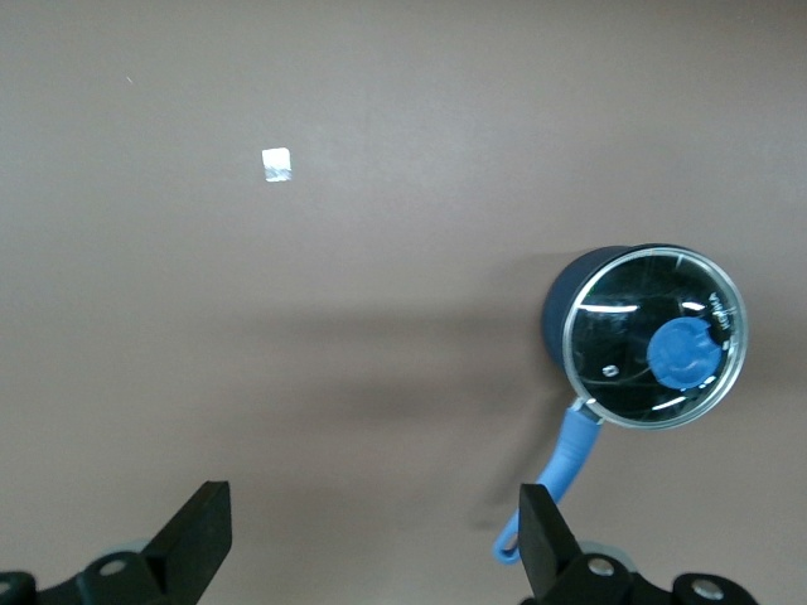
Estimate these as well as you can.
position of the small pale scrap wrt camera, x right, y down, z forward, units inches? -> (-5.2, -5.6, 19.3)
